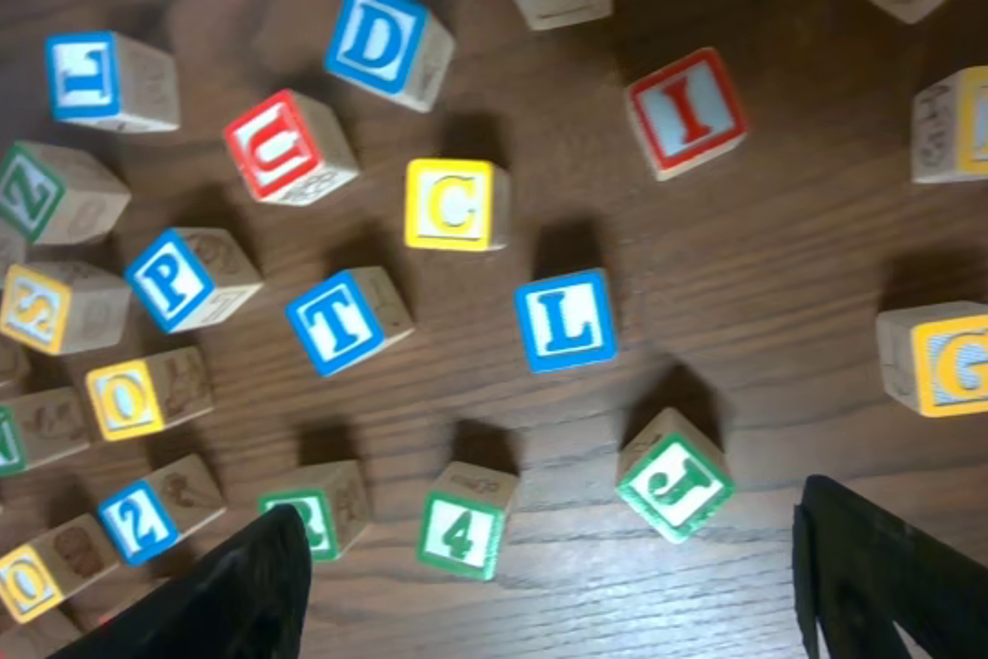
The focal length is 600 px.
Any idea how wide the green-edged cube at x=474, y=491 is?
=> Approximately 0.030 meters.
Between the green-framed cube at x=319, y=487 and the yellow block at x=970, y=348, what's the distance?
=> Approximately 0.228 meters.
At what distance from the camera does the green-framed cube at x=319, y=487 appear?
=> Approximately 0.227 meters.
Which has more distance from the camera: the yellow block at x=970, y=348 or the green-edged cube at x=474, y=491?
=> The green-edged cube.
